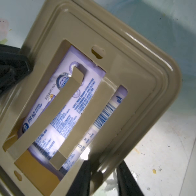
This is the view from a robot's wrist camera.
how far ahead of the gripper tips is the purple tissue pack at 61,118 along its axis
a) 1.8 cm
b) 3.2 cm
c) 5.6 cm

b

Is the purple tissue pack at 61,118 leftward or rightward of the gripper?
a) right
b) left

b

